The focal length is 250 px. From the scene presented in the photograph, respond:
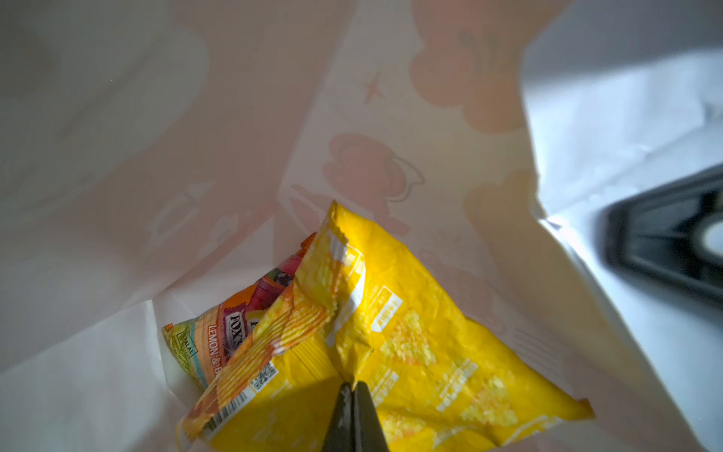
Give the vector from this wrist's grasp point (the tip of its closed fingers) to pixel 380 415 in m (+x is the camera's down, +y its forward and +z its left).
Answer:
(0.009, 0.003, -0.012)

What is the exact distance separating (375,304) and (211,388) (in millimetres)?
73

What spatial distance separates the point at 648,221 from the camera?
0.05 meters

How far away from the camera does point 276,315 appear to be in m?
0.11

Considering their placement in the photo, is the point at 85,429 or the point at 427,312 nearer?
the point at 427,312

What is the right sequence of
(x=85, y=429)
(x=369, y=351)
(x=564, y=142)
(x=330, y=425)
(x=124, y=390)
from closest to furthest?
(x=564, y=142)
(x=330, y=425)
(x=369, y=351)
(x=85, y=429)
(x=124, y=390)

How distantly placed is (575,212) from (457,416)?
0.265ft

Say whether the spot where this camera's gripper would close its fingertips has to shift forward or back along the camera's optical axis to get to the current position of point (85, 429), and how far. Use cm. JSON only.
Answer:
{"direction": "forward", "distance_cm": 8.6}

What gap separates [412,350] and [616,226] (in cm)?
7.1

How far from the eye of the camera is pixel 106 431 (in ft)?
0.60

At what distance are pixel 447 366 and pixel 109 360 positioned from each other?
283mm

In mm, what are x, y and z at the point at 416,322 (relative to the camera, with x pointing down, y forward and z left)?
(29, 103, -26)

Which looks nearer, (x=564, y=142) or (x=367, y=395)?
(x=564, y=142)

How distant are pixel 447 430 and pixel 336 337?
57 mm

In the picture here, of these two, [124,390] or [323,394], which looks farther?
[124,390]

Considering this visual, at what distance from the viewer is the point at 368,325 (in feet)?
0.32

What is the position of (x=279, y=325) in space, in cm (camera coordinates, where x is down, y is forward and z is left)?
(3.0, 10.4, 2.9)

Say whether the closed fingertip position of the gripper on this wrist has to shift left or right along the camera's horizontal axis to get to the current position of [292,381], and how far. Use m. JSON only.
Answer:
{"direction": "left", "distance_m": 0.022}

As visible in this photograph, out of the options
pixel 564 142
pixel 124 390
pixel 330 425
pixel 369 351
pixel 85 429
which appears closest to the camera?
pixel 564 142

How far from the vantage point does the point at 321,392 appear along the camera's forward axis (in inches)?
3.78

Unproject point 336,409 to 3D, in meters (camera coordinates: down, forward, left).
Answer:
(0.047, 0.079, 0.005)

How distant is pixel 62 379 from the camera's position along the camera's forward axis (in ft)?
0.65

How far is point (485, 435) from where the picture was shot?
9.9 centimetres

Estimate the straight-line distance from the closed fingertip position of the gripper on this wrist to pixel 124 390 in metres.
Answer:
0.23

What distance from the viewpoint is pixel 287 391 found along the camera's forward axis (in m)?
0.10

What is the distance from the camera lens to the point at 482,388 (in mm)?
100
